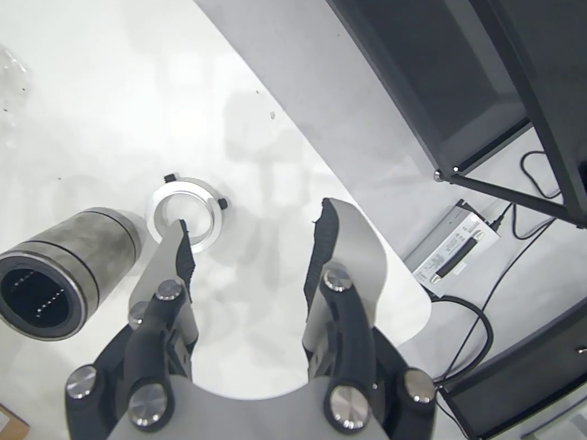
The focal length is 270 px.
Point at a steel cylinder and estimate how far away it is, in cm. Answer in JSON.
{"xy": [64, 274], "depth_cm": 11.9}
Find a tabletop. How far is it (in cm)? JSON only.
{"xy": [97, 13], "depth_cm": 14.1}
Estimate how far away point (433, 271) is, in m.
0.765
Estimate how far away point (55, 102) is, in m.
0.158
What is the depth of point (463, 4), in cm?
56.4
